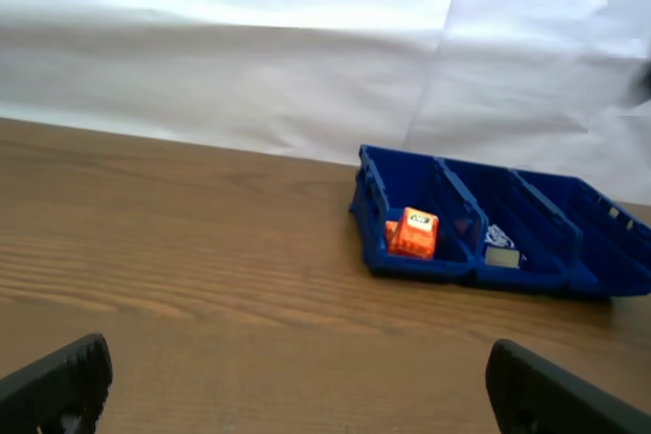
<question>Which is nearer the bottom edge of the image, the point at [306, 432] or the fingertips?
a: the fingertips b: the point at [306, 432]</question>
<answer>b</answer>
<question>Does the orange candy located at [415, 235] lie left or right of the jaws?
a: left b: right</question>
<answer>b</answer>
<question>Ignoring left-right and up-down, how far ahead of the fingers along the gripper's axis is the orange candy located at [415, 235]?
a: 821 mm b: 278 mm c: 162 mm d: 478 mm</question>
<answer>b</answer>
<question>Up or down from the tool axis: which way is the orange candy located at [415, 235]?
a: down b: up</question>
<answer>a</answer>
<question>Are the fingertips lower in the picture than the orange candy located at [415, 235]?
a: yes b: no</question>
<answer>a</answer>
